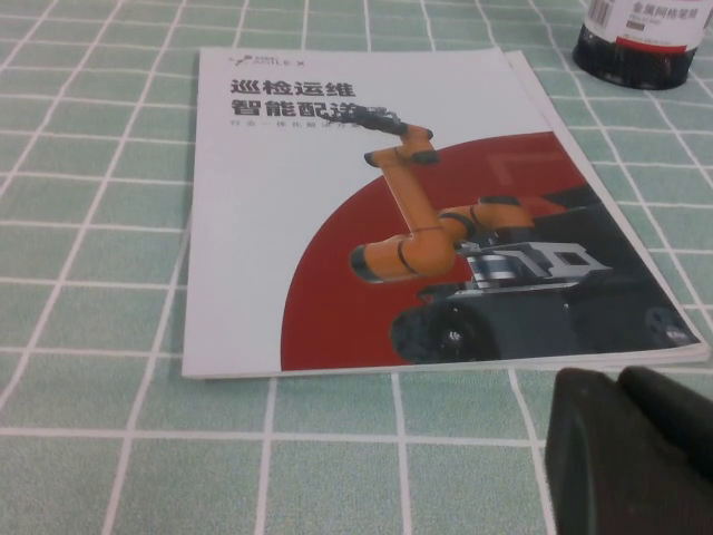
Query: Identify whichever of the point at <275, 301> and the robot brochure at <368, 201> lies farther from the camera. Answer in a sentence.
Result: For the point at <275, 301> versus the robot brochure at <368, 201>, the deeper object is the robot brochure at <368, 201>.
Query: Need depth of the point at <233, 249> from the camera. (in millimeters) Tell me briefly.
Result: The point at <233, 249> is at a depth of 322 millimeters.
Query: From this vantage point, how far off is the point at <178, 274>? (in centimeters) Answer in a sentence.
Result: From the lens, the point at <178, 274> is about 30.9 centimeters away.
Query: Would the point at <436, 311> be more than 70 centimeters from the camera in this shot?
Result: no
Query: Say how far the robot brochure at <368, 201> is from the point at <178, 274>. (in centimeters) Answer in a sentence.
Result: Going straight from the robot brochure at <368, 201> to the point at <178, 274> covers 10.7 centimeters.
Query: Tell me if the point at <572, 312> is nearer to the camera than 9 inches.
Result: no
